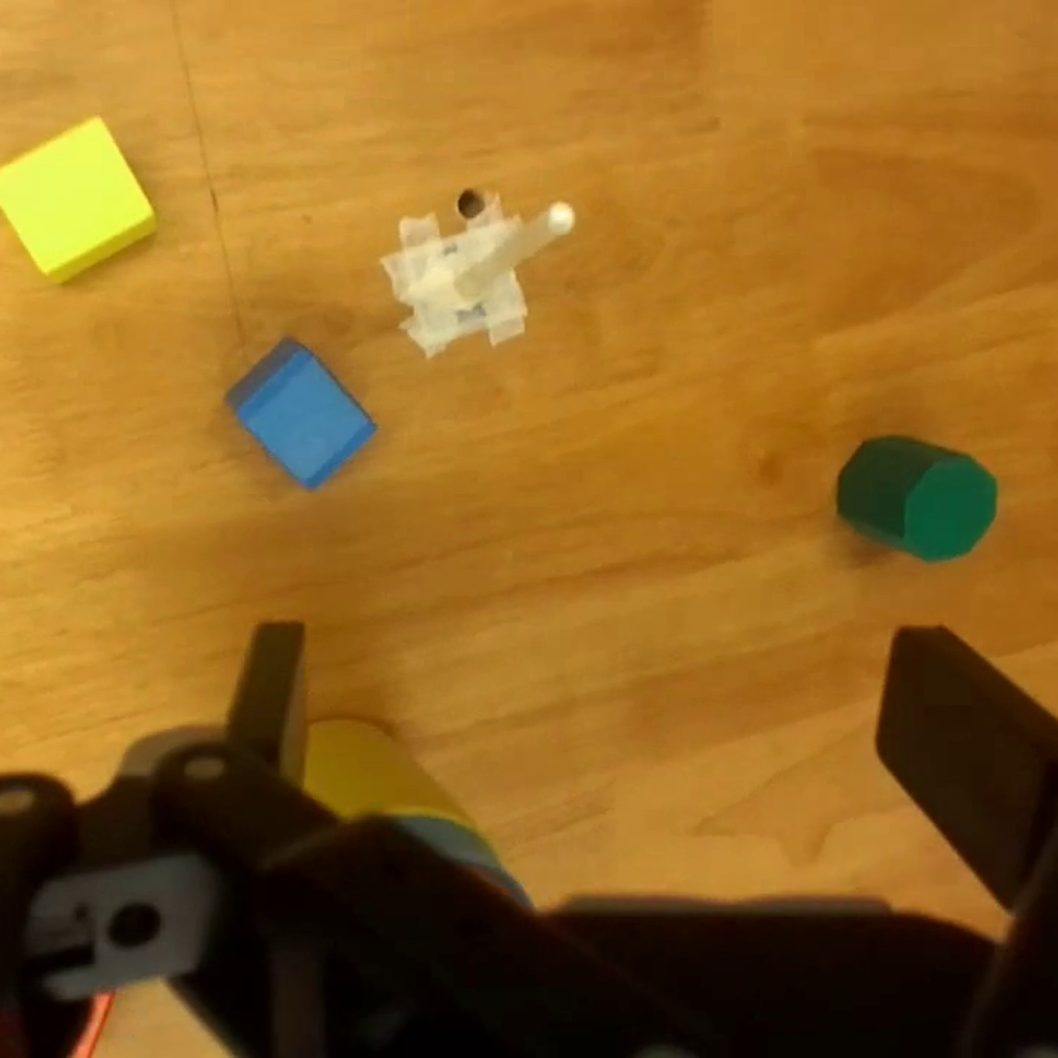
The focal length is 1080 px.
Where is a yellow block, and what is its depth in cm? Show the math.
Location: (66, 193)
Opposite edges: (17, 233), (130, 169)
Size in pixels = sqrt((130 - 17)**2 + (233 - 169)**2) = 130 px
Physical size ~ 3.4 cm
Distance from the camera = focal length * physical size / size in pixels = 1080 * 3.4 / 130 = 28.2 cm
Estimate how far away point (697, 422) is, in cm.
38.4
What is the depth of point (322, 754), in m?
0.354
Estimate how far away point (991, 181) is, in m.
0.387
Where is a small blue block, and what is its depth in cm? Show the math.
Location: (288, 401)
Opposite edges: (257, 365), (344, 462)
Size in pixels = sqrt((344 - 257)**2 + (462 - 365)**2) = 130 px
Physical size ~ 3.9 cm
Distance from the camera = focal length * physical size / size in pixels = 1080 * 3.9 / 130 = 32.4 cm
